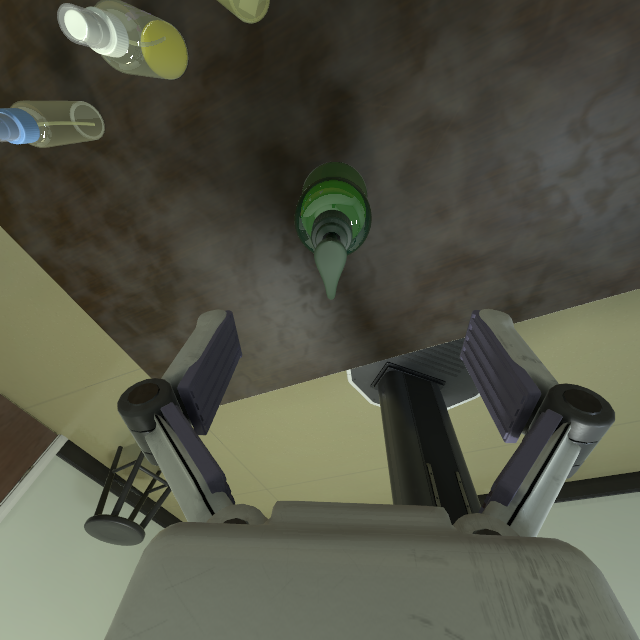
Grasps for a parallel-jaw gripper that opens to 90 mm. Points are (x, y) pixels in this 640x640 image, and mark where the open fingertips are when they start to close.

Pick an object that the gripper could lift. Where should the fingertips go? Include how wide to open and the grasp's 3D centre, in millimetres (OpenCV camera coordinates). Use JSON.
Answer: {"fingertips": [[302, 255], [359, 256]], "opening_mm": 42, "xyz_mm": [8, -47, 232]}

